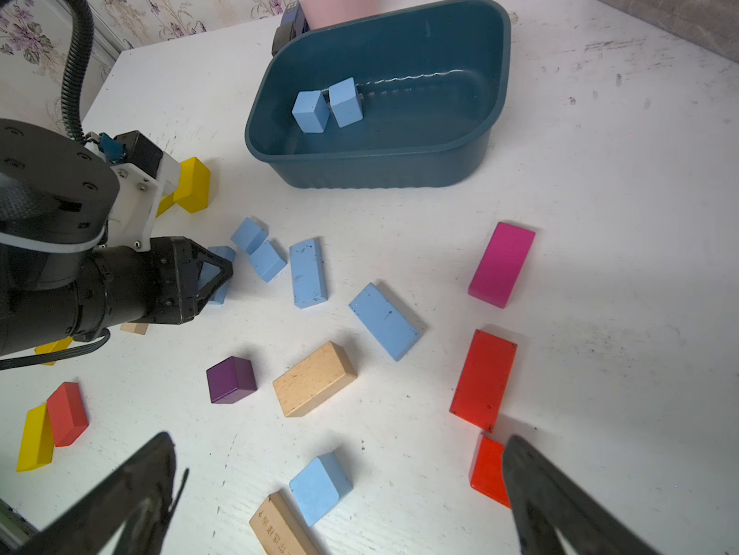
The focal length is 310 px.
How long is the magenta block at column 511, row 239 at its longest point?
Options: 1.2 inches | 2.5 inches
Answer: 2.5 inches
